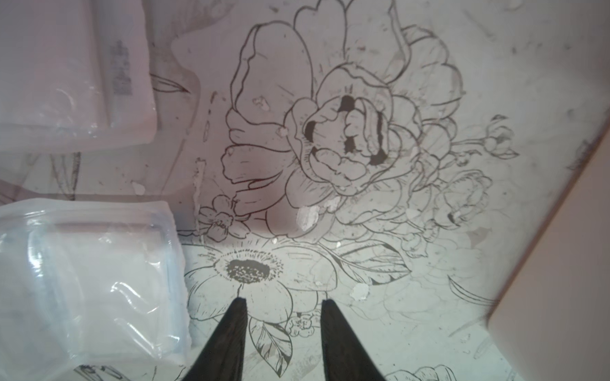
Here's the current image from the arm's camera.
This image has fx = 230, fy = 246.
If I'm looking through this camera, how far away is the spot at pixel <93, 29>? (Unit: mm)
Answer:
The spot at pixel <93, 29> sits about 73 millimetres away.
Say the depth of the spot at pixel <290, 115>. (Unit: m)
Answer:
Around 0.098 metres.
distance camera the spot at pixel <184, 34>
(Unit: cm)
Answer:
Depth: 8.1 centimetres.
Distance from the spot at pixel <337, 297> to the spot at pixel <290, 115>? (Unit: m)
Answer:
It's about 0.100 metres.
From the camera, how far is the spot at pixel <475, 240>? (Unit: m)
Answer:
That's 0.138 metres.
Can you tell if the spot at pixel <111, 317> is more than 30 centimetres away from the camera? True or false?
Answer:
False.
